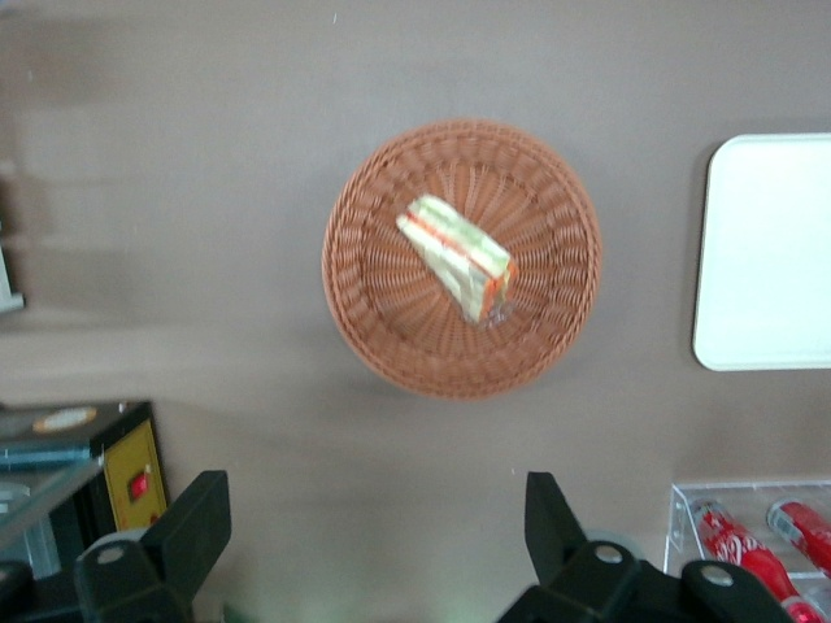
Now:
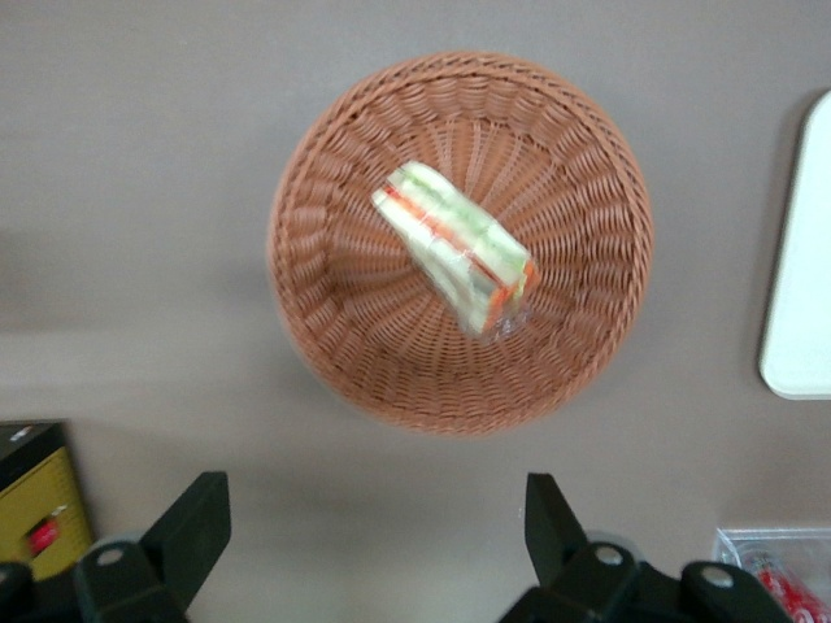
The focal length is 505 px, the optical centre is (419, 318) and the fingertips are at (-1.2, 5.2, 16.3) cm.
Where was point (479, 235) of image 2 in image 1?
[475, 244]
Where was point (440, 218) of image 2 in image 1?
[447, 234]
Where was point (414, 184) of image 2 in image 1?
[428, 211]
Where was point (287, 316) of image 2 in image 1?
[335, 308]
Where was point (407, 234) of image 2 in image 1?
[423, 246]
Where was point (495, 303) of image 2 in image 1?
[488, 292]
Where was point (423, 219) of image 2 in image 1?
[435, 235]
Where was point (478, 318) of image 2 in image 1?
[476, 306]
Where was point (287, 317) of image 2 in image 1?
[335, 308]
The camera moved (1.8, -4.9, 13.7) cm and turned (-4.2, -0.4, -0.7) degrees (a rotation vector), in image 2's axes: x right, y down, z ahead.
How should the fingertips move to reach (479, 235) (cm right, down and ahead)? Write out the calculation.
In image 1: (475, 244)
Lens distortion: small
With the camera's turn undone = (475, 244) rotated by (4.2, 0.4, 0.7) degrees = (480, 206)
Disparity in y = 206 − 235 = -29 px
Pixels from centre = 206 − 318 = -112 px
Depth = (focal length × move down − pixels from centre × move ahead) / disparity = (505 × (-4.9) − (-112) × 13.7) / (-29) = (-2474.5 − (-1534.4)) / (-29) = -940.1 / (-29) = 32.4 cm
Right of the camera = (x − centre x) × depth / focal length = (479 − 419) × 32.4 / 505 = 3.8 cm
Down from the camera = (y − centre y) × depth / focal length = (235 − 318) × 32.4 / 505 = -5.3 cm
From the fingertips = (right, down, depth) − fingertips = (3.8, -5.3, 32.4) − (-1.2, 5.2, 16.3) = (5.0, -10.5, 16.1) cm
Between the fingers? no
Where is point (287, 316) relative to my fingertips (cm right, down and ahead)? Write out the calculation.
In image 1: (335, 308)
Lens distortion: small
With the camera's turn undone = (335, 308) rotated by (4.2, 0.4, 0.7) degrees = (339, 270)
Disparity in x = 339 − 287 = 52 px
Pixels from centre = 339 − 419 = -80 px
Depth = (focal length × move right − pixels from centre × move ahead) / disparity = (505 × 1.8 − (-80) × 13.7) / 52 = (909 − (-1096)) / 52 = 2005 / 52 = 38.6 cm
Right of the camera = (x − centre x) × depth / focal length = (287 − 419) × 38.6 / 505 = -10.1 cm
Down from the camera = (y − centre y) × depth / focal length = (316 − 318) × 38.6 / 505 = -0.2 cm
From the fingertips = (right, down, depth) − fingertips = (-10.1, -0.2, 38.6) − (-1.2, 5.2, 16.3) = (-8.9, -5.4, 22.3) cm
Between the fingers? no
